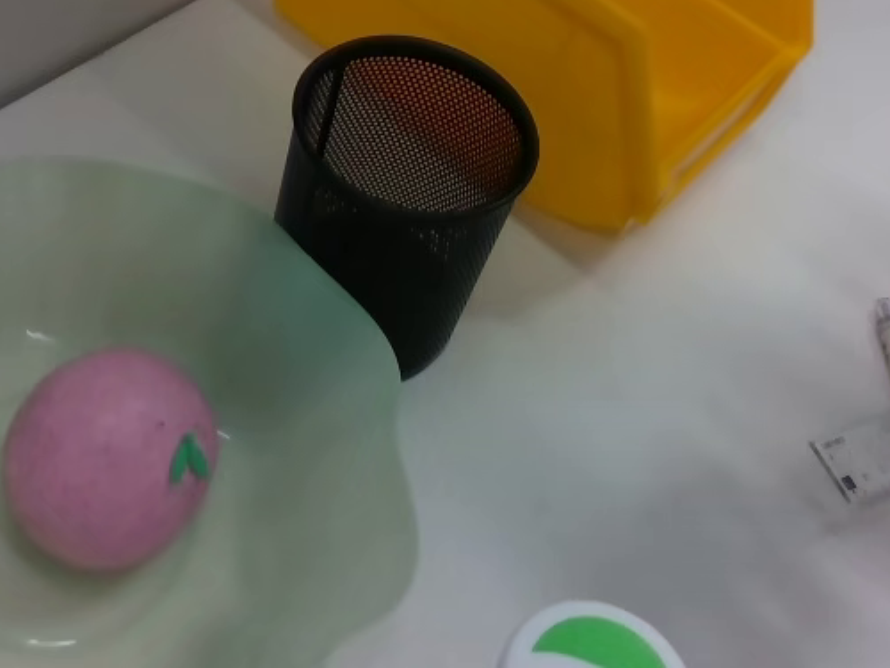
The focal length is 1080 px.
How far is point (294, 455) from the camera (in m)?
0.37
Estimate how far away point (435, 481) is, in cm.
39.5
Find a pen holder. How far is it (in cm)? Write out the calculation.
Location: (413, 150)
Edge pixels: (338, 280), (455, 50)
Apparent size = sqrt((455 - 338)^2 + (280 - 50)^2) = 258 px
Actual size ≈ 9.2 cm
Distance from the camera = focal length * actual size / apparent size = 1080 * 9.2 / 258 = 38.5 cm
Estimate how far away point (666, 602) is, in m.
0.38
